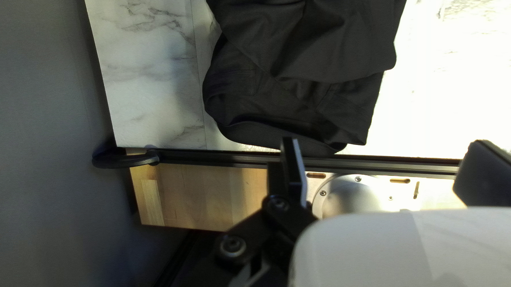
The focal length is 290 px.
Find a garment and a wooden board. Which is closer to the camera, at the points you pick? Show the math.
Garment: pixel (304, 54), depth ~ 33.3 cm
Wooden board: pixel (192, 196), depth ~ 50.6 cm
Compare the depths: 33.3 < 50.6
Closer to the camera: garment
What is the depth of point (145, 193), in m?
0.522
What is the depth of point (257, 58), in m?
0.356
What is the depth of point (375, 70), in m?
0.340
